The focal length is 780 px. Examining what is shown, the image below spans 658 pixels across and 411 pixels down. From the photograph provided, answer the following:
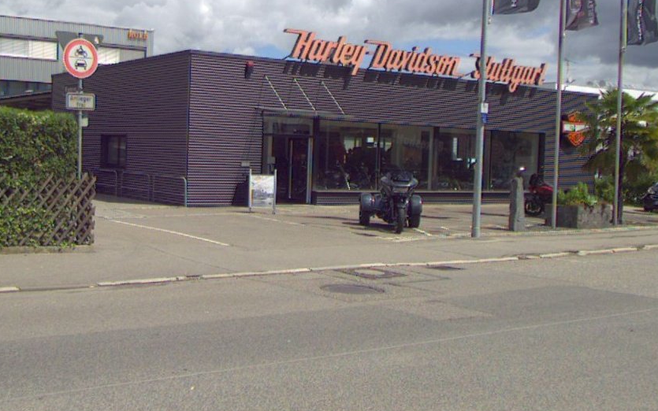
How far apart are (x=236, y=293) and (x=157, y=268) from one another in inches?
71.9

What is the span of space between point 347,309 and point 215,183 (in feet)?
49.1

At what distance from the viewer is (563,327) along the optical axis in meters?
8.16

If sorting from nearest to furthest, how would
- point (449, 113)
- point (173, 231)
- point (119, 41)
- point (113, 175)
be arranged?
point (173, 231), point (113, 175), point (449, 113), point (119, 41)

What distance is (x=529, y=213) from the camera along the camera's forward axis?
2396cm

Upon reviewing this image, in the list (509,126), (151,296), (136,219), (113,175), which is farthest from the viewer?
(509,126)

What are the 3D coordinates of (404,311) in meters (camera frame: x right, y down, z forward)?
(0.75, 1.06, 8.51)

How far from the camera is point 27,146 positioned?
10479 millimetres

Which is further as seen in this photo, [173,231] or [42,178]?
[173,231]

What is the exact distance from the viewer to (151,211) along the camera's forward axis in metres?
18.0

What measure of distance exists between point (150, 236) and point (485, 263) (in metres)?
5.43

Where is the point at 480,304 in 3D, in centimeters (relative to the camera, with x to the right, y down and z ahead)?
(162, 104, 918)

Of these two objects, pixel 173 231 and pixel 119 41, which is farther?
pixel 119 41

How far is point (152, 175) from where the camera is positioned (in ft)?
76.5

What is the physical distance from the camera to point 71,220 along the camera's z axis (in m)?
11.5

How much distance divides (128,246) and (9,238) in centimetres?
176

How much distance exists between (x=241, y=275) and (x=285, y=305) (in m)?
1.86

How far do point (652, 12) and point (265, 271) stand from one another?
729 inches

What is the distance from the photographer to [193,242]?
12639 mm

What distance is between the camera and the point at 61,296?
7.74 meters

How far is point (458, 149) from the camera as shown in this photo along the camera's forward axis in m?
39.4

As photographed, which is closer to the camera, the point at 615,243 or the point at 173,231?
the point at 173,231

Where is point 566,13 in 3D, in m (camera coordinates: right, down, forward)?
(6.15, -4.92, 21.93)
